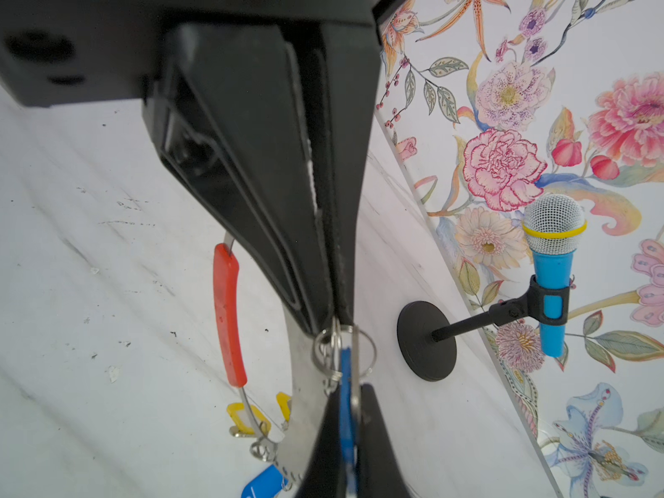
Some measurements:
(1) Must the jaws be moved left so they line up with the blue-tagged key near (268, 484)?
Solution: Yes.
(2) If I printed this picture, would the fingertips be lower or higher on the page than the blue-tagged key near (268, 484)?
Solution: Higher.
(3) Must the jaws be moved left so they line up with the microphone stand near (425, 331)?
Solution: No.
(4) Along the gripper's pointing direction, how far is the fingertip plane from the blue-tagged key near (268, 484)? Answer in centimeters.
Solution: 8.2 centimeters.
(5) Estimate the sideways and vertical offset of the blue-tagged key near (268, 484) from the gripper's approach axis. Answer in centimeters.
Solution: Left 7.6 centimeters, then down 23.4 centimeters.
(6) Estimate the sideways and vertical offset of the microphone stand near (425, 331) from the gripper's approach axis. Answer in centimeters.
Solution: Right 12.5 centimeters, then down 23.8 centimeters.
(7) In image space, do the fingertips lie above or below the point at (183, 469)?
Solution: Above.
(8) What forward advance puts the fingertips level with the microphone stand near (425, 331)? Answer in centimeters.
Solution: 27.5 centimeters.
